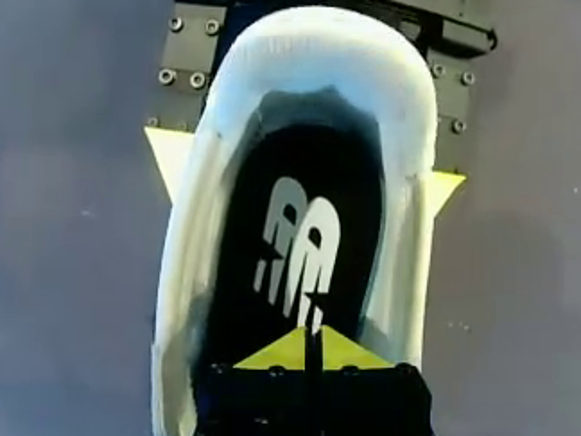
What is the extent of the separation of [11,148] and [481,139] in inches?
10.52

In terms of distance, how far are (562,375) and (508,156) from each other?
149 mm

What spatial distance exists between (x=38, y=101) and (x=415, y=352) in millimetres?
224

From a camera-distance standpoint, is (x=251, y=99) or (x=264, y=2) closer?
(x=251, y=99)

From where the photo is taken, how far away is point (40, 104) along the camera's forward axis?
0.580 ft

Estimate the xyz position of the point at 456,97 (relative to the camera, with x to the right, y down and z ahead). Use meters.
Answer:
(0.065, -0.047, 0.133)

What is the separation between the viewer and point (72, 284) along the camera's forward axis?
18.1cm

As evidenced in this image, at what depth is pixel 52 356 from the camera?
0.184m

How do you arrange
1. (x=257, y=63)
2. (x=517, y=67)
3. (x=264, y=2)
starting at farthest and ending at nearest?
(x=517, y=67) → (x=264, y=2) → (x=257, y=63)

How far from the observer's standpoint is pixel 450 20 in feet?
0.384

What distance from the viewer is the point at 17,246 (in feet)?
0.594

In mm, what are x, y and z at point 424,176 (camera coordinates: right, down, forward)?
(31, -9, 82)

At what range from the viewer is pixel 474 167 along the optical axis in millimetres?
176

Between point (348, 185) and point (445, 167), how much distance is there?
3.9 cm

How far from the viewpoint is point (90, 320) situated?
0.182 metres

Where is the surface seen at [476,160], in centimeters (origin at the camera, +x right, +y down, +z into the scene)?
(9.5, -2.9, 17.6)

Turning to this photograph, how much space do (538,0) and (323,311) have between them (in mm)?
225

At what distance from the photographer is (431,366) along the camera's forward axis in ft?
0.597

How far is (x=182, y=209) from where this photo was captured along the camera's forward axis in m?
0.091

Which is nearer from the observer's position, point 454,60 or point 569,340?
point 454,60

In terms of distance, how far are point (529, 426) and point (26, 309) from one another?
12.75 inches

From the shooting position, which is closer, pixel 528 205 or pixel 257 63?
pixel 257 63

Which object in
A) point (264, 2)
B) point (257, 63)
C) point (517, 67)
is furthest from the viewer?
point (517, 67)
